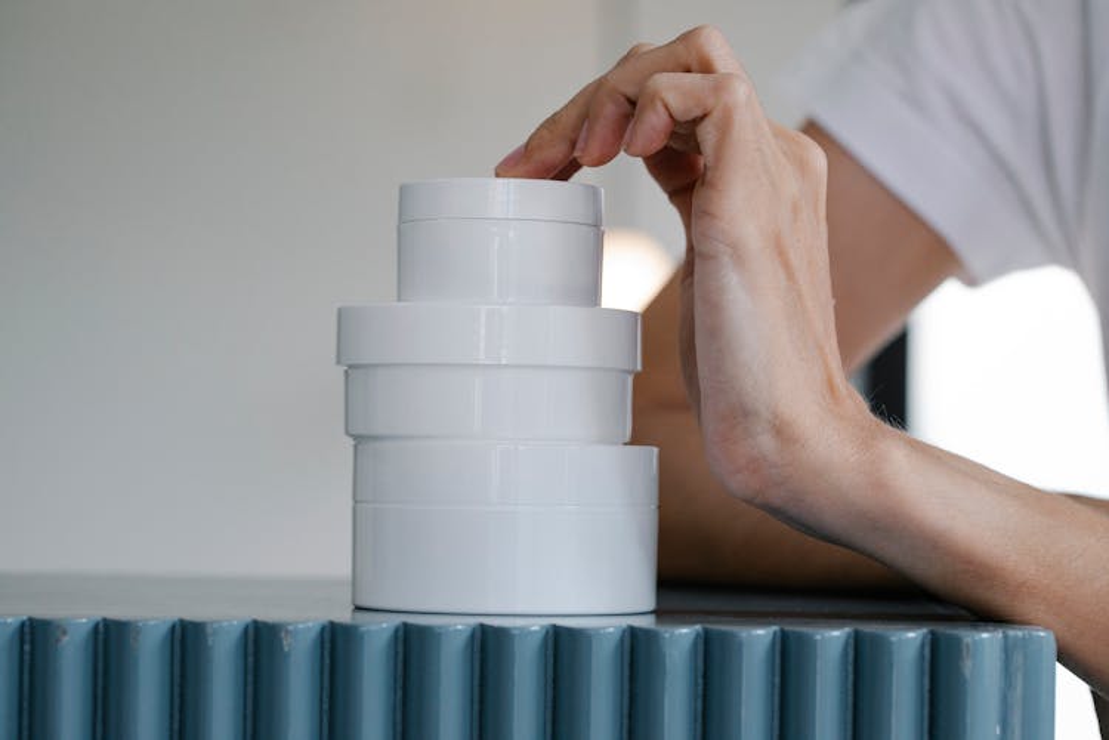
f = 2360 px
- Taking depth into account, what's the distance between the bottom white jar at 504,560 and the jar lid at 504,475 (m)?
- 0.025 m
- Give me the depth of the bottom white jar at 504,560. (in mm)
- 711 mm
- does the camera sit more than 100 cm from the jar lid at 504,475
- no
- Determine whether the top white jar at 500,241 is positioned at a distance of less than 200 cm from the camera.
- yes
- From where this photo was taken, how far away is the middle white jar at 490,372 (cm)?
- 72.4 cm
